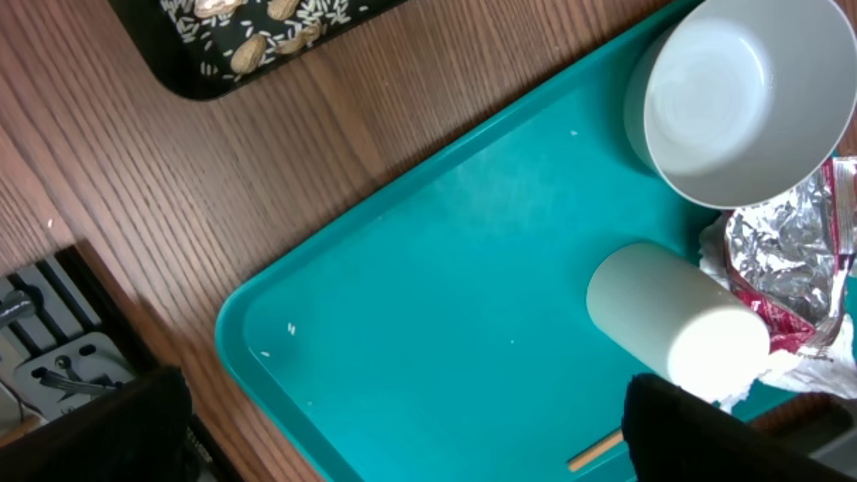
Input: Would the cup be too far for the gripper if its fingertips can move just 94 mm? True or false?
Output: true
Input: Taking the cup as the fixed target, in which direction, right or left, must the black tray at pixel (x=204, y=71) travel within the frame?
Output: right
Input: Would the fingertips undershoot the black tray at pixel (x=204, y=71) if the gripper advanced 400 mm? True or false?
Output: false
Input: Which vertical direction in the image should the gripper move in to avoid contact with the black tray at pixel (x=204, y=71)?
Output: down
